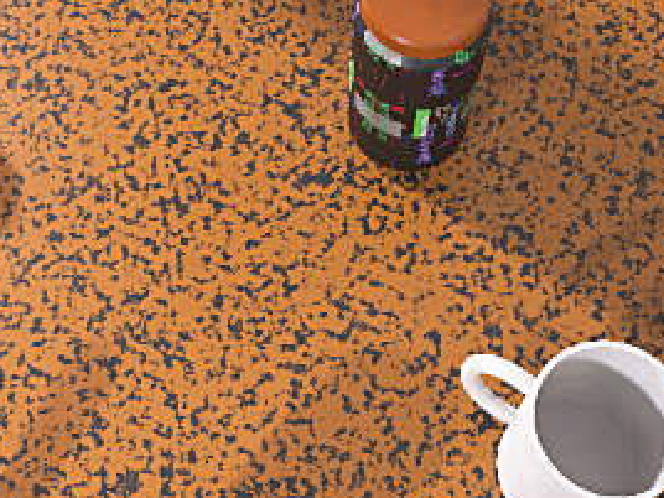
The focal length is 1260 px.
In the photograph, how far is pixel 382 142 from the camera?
0.757 m

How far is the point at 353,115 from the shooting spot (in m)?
0.767

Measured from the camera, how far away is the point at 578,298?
762mm

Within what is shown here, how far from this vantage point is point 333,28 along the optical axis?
829 mm

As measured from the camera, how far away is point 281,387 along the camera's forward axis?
73.8cm

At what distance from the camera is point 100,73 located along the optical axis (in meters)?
0.814
